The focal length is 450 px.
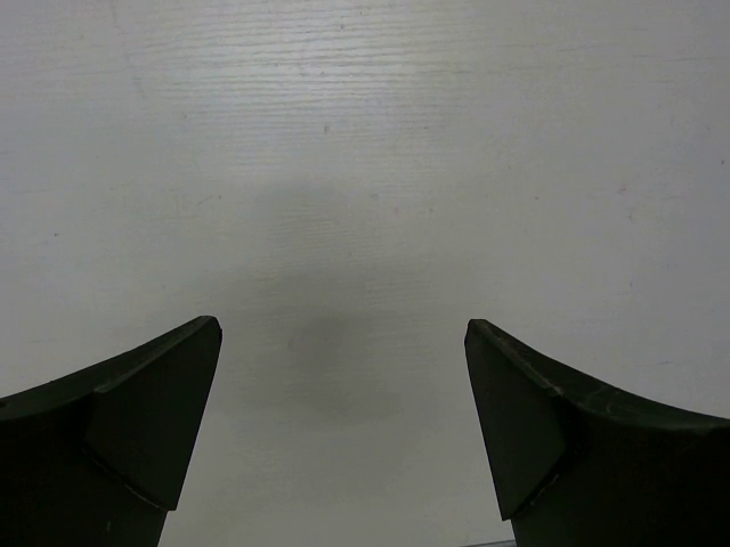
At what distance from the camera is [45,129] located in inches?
10.89

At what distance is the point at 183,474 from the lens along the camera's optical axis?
0.404ft

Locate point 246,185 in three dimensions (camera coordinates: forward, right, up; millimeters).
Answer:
(295, -72, 61)

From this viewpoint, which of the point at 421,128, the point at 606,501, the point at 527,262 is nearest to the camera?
the point at 606,501

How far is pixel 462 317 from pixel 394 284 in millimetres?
58

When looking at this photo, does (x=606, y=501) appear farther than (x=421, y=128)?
No

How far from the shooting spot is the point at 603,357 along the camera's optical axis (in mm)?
350

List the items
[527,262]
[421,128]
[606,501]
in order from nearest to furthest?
[606,501] → [421,128] → [527,262]

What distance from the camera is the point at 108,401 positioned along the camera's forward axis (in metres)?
0.086

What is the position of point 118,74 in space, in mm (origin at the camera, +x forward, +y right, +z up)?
(273, -147, 125)

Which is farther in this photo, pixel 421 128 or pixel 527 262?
pixel 527 262

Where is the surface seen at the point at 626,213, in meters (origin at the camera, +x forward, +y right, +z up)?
(0.323, 0.197, 0.047)

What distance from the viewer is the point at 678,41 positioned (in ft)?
0.973

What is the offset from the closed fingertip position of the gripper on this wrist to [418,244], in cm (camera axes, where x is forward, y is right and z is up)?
(16.5, 4.9, 4.0)

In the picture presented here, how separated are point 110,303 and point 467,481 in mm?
308

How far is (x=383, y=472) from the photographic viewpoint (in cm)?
35.8

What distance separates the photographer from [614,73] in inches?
11.72

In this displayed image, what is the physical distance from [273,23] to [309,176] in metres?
0.094

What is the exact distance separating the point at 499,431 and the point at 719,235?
0.330 m

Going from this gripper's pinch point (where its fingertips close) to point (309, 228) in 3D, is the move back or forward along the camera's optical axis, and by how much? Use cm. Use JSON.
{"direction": "forward", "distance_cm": 15.6}

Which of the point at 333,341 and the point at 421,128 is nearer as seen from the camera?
the point at 421,128

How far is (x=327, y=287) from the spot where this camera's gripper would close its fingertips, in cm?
16.8

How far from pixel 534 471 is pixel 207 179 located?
262 mm

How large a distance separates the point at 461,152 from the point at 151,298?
23.4cm

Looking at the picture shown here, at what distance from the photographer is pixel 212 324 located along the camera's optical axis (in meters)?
0.150

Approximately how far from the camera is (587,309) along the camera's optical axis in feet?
1.110

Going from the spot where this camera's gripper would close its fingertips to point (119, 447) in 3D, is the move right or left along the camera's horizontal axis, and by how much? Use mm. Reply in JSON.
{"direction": "left", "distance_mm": 43}
